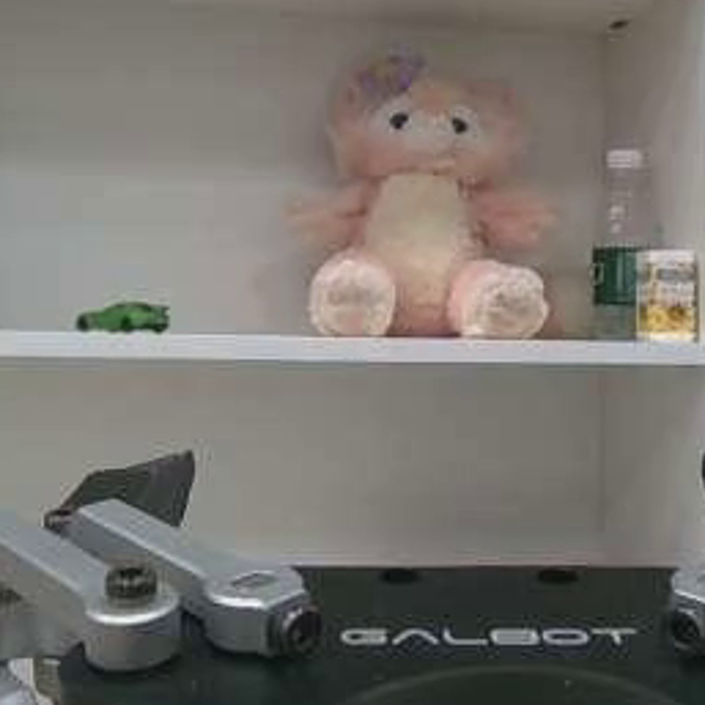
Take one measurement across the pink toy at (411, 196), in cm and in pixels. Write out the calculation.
True span ≈ 18.5 cm
Edge pixels: (336, 195), (539, 198)
Apparent span = √((539 - 336)² + (198 - 195)²) = 203 px
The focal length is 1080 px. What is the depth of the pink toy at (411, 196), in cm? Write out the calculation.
Distance = focal length × true span / apparent span = 1080 × 18.5 / 203 = 98.4 cm
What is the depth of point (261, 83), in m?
1.064
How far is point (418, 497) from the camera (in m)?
1.068
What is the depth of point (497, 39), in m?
1.123
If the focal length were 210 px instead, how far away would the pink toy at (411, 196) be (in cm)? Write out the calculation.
Distance = focal length × true span / apparent span = 210 × 18.5 / 203 = 19.1 cm
